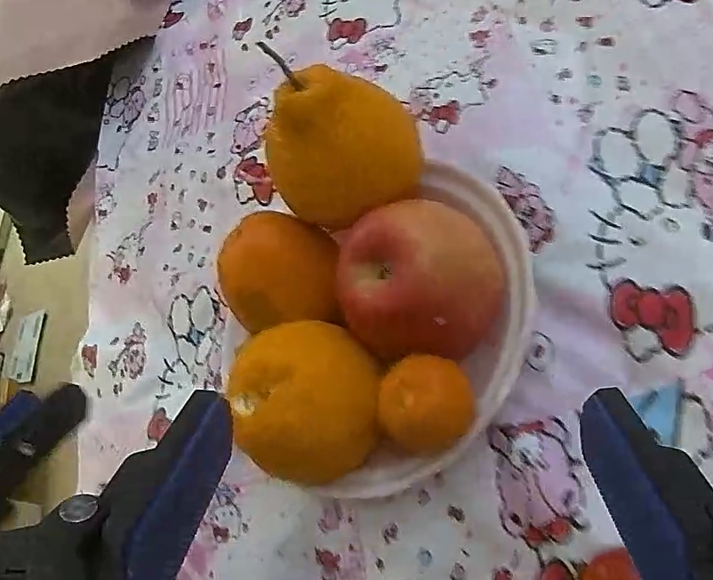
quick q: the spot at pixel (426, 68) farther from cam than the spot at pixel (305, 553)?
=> yes
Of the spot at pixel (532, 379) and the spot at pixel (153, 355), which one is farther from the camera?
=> spot at pixel (153, 355)
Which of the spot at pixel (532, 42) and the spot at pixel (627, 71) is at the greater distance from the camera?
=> spot at pixel (532, 42)
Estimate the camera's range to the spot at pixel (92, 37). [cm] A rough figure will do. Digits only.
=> 51
